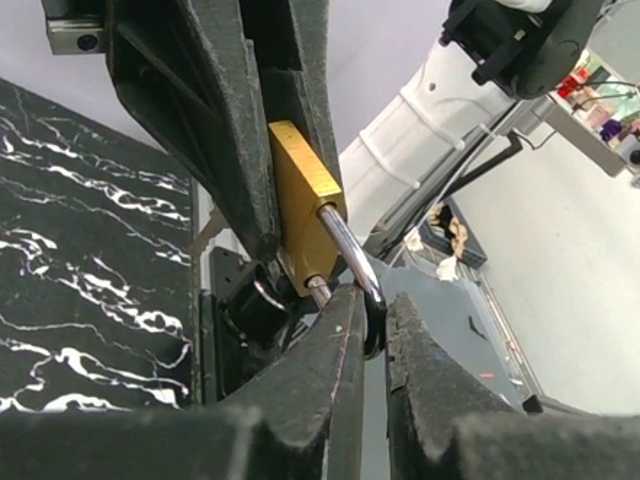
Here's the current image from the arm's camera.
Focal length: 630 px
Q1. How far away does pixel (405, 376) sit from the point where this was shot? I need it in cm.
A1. 9 cm

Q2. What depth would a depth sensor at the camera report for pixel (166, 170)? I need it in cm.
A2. 75 cm

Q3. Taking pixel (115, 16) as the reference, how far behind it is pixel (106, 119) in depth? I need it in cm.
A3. 56 cm

